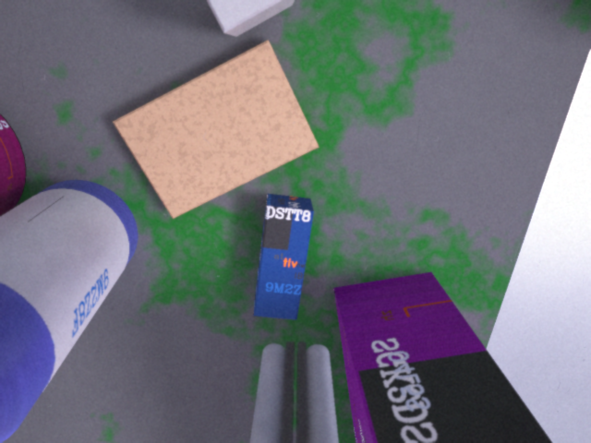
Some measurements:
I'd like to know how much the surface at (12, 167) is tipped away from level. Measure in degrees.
90°

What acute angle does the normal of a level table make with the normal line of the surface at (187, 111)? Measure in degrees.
0°

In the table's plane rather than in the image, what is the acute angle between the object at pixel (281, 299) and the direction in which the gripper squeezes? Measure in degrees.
83°

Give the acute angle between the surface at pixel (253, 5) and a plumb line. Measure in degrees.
89°

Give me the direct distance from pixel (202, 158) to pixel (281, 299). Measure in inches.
3 in

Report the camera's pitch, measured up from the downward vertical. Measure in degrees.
20°

